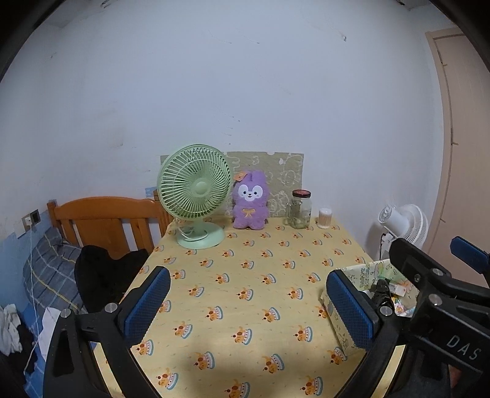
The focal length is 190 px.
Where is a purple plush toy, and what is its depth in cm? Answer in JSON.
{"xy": [250, 192], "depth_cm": 69.4}
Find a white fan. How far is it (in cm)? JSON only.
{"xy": [405, 221], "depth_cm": 65.9}
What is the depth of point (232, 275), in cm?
47.4
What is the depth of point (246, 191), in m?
0.698
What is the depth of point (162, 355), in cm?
24.3
